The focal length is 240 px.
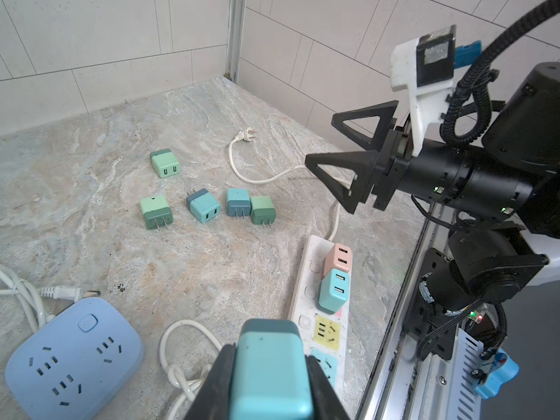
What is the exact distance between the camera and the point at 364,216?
52.2cm

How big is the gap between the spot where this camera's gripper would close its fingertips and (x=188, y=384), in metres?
0.205

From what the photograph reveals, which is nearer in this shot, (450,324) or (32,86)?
(450,324)

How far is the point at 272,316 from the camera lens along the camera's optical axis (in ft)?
1.082

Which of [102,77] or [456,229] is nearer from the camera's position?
[456,229]

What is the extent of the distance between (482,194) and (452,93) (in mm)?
97

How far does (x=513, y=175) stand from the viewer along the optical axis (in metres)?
0.234

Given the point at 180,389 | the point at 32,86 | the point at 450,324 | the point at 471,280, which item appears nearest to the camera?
the point at 180,389

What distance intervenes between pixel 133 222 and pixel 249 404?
380 millimetres

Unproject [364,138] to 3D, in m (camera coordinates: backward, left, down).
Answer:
(-0.342, -0.116, -0.091)

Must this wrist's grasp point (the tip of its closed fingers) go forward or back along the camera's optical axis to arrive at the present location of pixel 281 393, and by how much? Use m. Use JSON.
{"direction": "back", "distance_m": 0.025}

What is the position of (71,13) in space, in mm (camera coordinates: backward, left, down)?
(-431, 390, -344)

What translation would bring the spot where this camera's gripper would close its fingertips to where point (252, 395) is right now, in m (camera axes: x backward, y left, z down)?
(0.026, 0.000, -0.006)

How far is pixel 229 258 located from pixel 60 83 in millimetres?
494

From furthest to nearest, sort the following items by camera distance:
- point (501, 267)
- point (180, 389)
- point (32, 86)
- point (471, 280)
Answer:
1. point (32, 86)
2. point (471, 280)
3. point (501, 267)
4. point (180, 389)

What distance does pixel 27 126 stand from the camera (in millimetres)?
448

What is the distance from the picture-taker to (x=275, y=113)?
0.706 m

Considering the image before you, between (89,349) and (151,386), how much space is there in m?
0.077

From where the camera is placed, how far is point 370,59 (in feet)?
1.982

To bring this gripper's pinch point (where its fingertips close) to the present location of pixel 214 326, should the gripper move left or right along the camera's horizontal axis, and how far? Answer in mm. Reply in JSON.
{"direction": "left", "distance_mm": 81}

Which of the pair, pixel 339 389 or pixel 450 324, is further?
pixel 450 324

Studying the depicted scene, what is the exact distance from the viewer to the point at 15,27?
1.246 ft

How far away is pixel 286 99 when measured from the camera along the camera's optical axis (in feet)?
2.539

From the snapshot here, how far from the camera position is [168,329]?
279 mm

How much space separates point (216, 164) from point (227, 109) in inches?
8.92

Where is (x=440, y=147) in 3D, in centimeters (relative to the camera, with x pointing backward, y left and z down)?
(-25.4, -16.1, -5.8)

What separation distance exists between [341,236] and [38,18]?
654mm
